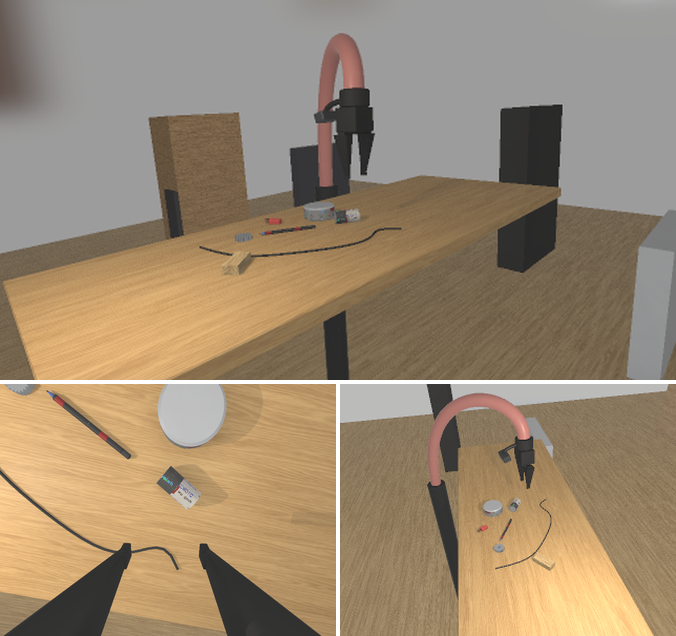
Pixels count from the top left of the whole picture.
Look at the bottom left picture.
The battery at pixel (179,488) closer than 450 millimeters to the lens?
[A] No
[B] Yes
[B]
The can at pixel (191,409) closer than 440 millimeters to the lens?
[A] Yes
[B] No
[A]
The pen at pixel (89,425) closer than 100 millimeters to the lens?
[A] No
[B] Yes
[A]
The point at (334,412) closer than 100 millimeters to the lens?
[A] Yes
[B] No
[B]
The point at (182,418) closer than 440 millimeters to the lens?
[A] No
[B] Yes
[B]
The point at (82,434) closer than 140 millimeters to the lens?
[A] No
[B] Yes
[A]
